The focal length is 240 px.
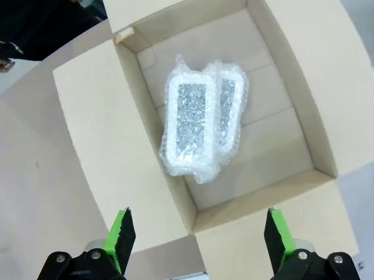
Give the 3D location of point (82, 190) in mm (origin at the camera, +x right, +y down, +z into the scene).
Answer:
(-238, 115, 502)

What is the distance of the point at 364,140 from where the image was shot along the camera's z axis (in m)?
0.307

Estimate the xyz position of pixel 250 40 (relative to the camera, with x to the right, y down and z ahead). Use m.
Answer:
(0.123, -0.195, 0.428)

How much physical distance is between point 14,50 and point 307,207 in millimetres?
822

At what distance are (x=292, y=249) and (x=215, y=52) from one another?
409mm

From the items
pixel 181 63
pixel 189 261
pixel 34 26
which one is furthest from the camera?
pixel 34 26

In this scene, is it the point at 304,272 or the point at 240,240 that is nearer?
the point at 304,272

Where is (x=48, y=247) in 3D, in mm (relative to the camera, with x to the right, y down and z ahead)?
(-382, 293, 535)

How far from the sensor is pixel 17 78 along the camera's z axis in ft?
4.864

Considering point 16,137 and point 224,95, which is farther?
point 16,137

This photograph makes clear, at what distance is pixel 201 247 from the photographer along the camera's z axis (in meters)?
0.362

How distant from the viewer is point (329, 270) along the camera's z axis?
0.256 feet

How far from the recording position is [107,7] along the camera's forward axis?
36.0 cm

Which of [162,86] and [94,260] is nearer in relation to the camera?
[94,260]

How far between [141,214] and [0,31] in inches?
22.89

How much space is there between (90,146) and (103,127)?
0.038 meters

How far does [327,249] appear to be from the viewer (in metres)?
0.322

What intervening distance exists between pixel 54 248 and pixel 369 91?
30.73 inches

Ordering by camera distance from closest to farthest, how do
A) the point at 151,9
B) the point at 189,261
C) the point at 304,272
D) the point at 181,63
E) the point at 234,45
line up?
the point at 304,272
the point at 151,9
the point at 181,63
the point at 234,45
the point at 189,261

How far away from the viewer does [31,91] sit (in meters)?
0.509

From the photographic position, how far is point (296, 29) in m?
0.318

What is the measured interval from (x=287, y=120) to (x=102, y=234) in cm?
46.9

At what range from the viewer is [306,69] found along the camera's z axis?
0.320 m
